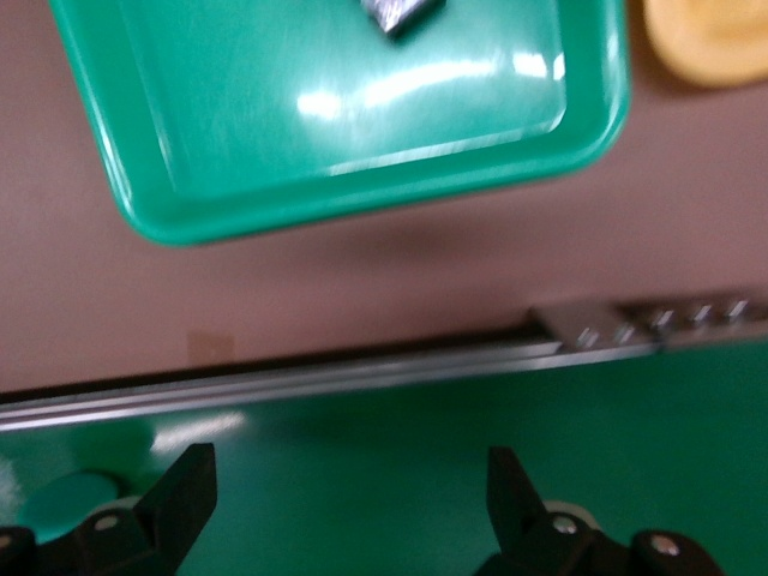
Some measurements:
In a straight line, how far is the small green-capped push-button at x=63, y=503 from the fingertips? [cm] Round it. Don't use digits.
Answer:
seventeen centimetres
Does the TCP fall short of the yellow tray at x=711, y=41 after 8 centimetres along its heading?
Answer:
no
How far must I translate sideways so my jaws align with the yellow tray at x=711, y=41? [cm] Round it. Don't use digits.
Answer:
fifteen centimetres right
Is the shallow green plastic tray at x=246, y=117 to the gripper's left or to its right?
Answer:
left
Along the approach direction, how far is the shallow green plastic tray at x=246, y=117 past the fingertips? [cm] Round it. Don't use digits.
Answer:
ten centimetres
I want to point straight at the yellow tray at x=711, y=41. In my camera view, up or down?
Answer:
up
